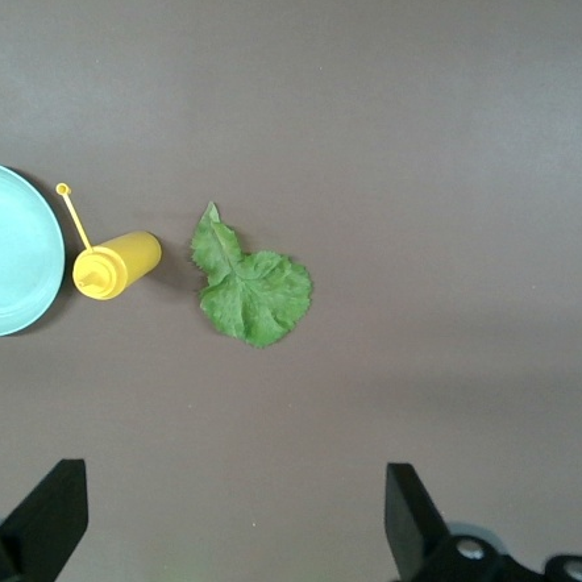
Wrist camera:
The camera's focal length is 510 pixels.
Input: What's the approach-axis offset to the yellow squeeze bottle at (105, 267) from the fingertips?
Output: 27.6 centimeters.
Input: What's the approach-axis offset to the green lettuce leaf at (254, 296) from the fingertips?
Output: 41.6 centimeters.
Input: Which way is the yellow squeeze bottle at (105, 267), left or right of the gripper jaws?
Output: Confirmed: left.
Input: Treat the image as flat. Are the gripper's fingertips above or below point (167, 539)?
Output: The gripper's fingertips appear above point (167, 539) in the image.
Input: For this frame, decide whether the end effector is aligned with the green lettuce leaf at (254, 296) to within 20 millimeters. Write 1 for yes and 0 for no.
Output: 1
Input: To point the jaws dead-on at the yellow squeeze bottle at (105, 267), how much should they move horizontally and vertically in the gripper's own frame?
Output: The gripper should go 13.0 centimeters left and 4.7 centimeters up.
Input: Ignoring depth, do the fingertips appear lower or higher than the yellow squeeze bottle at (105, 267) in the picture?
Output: The fingertips are lower in the picture.
